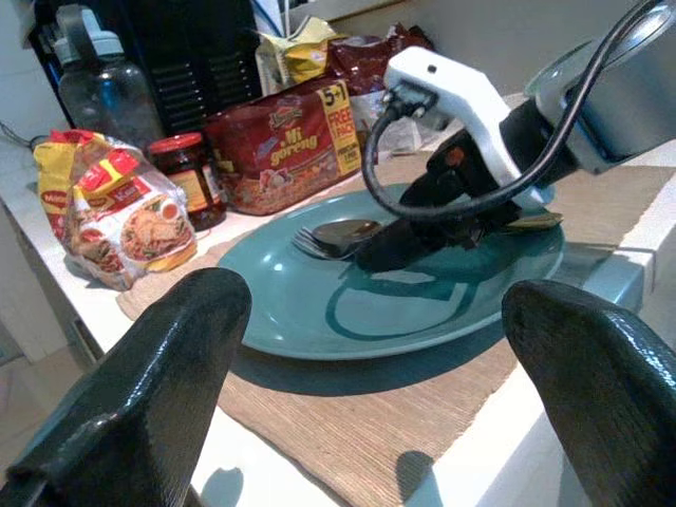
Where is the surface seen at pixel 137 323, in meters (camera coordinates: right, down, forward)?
(-0.035, 0.012, 0.073)

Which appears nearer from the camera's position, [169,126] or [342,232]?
[342,232]

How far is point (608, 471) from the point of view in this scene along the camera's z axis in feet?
0.227

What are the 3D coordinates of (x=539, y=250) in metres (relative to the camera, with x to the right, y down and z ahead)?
(0.118, -0.003, 0.259)

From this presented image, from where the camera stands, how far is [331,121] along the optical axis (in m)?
0.545

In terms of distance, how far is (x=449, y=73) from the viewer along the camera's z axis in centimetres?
22.3

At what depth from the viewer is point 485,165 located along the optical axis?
8.97 inches

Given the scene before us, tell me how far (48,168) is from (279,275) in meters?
0.279

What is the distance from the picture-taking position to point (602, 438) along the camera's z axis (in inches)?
2.76

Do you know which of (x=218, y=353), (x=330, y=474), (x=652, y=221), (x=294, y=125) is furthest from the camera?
(x=294, y=125)

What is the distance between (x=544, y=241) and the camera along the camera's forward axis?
263mm

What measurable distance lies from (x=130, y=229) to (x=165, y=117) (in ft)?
0.960

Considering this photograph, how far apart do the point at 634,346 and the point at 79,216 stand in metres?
0.412

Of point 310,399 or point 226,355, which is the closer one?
point 226,355

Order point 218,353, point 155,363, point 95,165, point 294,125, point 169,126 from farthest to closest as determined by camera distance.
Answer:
point 169,126, point 294,125, point 95,165, point 218,353, point 155,363

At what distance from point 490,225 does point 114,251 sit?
0.321 metres

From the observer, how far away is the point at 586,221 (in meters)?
0.334

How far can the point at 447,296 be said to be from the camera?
27.0 centimetres

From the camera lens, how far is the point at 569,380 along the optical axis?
0.078 m

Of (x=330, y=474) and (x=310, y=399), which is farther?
(x=310, y=399)

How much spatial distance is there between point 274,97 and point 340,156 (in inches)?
4.37

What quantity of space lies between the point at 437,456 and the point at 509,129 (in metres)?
0.160

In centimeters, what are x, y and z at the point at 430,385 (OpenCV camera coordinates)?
(4.4, 6.6, 21.8)
